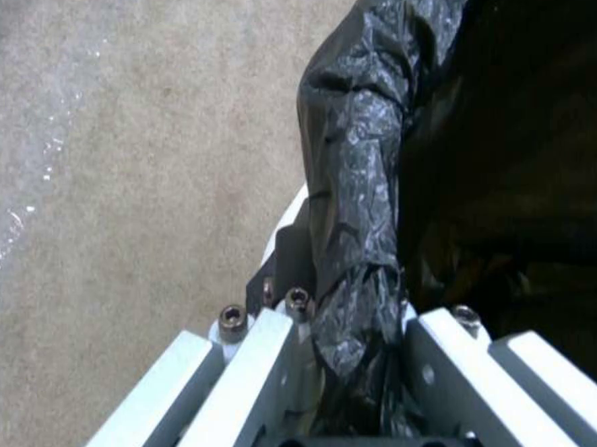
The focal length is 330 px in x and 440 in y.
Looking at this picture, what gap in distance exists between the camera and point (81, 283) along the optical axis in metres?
0.410

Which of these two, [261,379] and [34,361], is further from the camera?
[34,361]

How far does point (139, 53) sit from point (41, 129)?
0.189 meters

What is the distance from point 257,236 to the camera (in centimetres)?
52.1

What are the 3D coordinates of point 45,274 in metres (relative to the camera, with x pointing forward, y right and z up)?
(0.400, -0.313, -0.048)

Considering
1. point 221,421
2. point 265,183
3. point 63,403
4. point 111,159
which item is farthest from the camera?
point 265,183

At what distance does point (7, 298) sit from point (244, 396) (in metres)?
0.455

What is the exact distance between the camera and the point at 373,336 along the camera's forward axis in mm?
82

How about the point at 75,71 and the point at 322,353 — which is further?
the point at 75,71

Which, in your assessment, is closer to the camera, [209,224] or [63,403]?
[63,403]

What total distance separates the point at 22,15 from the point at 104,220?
1.034 feet

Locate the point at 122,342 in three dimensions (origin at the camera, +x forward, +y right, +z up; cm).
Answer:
(40.3, -21.7, -11.0)

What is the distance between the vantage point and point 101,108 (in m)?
0.510

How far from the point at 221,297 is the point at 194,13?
1.490 ft

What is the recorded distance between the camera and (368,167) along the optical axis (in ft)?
0.321

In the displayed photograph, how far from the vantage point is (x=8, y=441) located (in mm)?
334

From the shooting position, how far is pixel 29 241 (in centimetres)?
40.7

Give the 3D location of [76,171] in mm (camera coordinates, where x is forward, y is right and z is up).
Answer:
(460, -315, 56)

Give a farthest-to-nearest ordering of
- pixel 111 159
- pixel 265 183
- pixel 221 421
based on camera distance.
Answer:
1. pixel 265 183
2. pixel 111 159
3. pixel 221 421

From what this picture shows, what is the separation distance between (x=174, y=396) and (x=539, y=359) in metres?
0.080

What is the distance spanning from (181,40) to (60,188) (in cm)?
30.5

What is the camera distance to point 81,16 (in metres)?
0.562

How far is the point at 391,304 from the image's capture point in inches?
3.39
